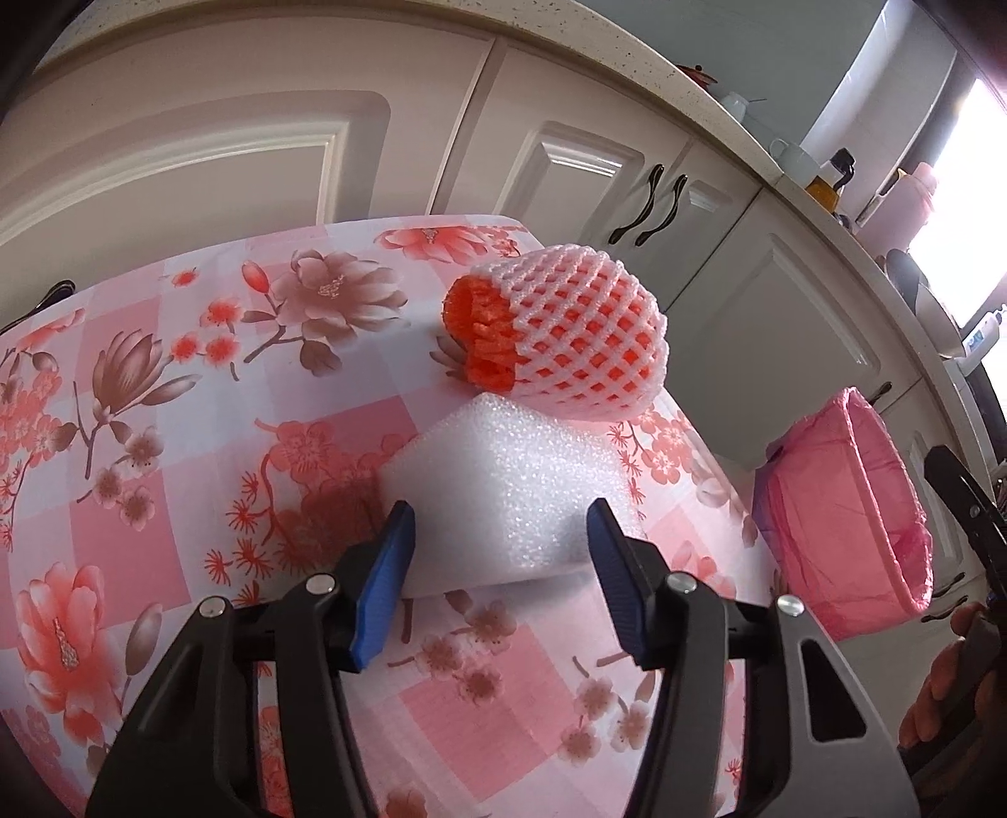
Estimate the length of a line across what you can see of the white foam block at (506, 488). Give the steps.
Actual span: about 5.7 cm
Edge pixels: (486, 393), (525, 578)
Span in the image = sqrt((525 - 486)^2 + (578 - 393)^2) = 189 px
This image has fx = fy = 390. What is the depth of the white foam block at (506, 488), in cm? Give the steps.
Depth = focal length * actual span / span in the image = 390 * 5.7 / 189 = 11.8 cm
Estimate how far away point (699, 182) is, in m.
0.423
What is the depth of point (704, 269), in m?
0.655
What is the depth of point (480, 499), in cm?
10.9
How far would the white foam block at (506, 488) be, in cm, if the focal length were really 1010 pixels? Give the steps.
Depth = focal length * actual span / span in the image = 1010 * 5.7 / 189 = 30.5 cm
